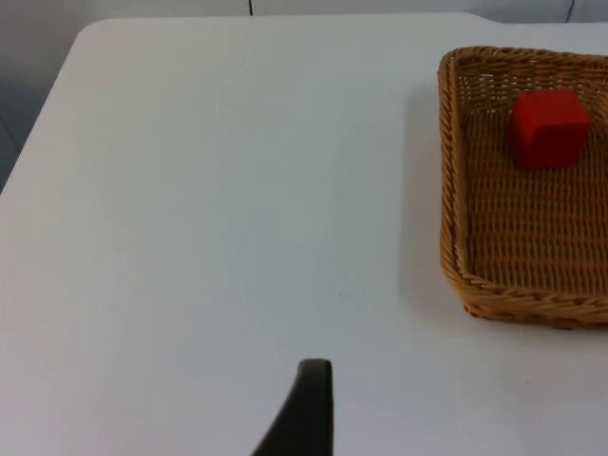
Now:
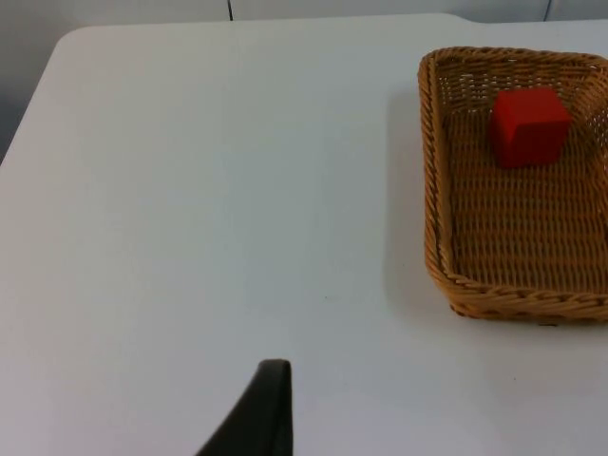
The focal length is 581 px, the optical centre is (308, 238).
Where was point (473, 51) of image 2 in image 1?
[494, 51]
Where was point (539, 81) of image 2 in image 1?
[559, 82]
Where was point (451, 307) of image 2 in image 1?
[465, 308]
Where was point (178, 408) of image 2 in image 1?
[190, 399]
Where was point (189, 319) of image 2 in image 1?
[203, 312]
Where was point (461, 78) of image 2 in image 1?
[481, 78]
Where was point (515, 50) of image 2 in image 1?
[536, 51]
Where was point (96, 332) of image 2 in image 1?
[111, 322]
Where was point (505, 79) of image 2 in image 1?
[526, 80]
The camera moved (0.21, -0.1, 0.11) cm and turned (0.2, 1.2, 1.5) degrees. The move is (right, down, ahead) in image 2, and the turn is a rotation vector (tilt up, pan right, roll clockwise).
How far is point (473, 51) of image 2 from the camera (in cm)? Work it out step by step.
Match in image 1: (494, 51)
Lens distortion: small
Corrected for the turn = (494, 51) rotated by (-0.2, -1.2, -1.5) degrees = (476, 50)
Parallax in x = 476 - 473 = 3 px, too small to triangulate
Estimated depth ≈ 56.5 cm
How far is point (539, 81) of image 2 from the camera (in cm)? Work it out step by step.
Match in image 1: (559, 82)
Lens distortion: small
Corrected for the turn = (559, 82) rotated by (-0.2, -1.2, -1.5) degrees = (540, 79)
Parallax in y = 79 - 81 = -2 px, too small to triangulate
Estimated depth ≈ 57.3 cm
